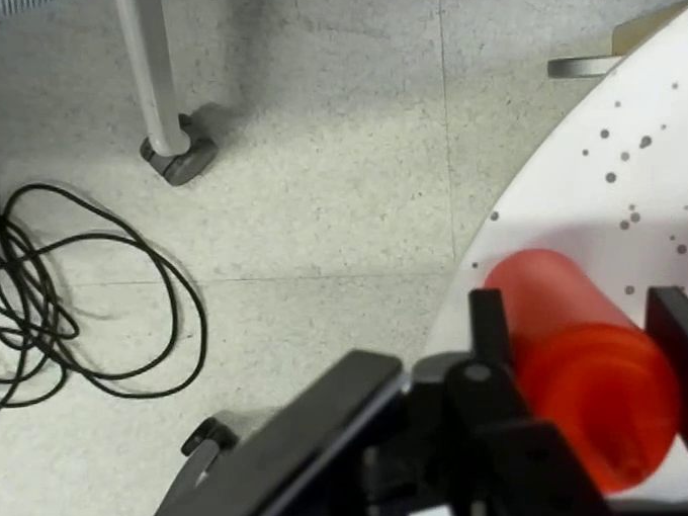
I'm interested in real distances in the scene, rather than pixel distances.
So how far is the spot at (22, 158) from the spot at (92, 484)?
=> Approx. 40.2 cm.
Quick check: how far is the red sauce bottle at (556, 295) from the spot at (288, 384)?
=> Approx. 74.1 cm.
How far into the scene is the spot at (496, 255), counting from the camera?
=> Approx. 22.6 cm.
